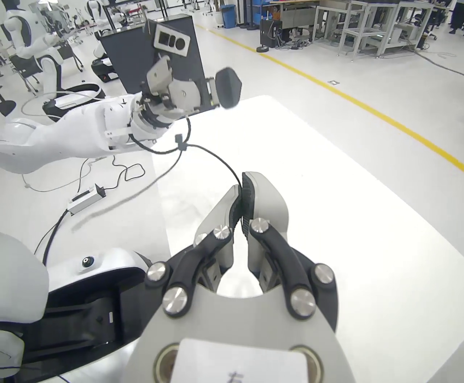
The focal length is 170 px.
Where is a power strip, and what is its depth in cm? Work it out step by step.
Position in the image: (87, 197)
Edge pixels: (66, 210), (103, 188)
Size in the image = sqrt((103 - 66)^2 + (210 - 188)^2) = 43 px
Physical size: about 36.3 cm
Distance = focal length * physical size / size in the image = 170 * 36.3 / 43 = 143.5 cm
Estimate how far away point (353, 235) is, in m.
0.400
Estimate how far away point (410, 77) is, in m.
2.494
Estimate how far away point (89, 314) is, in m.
0.625
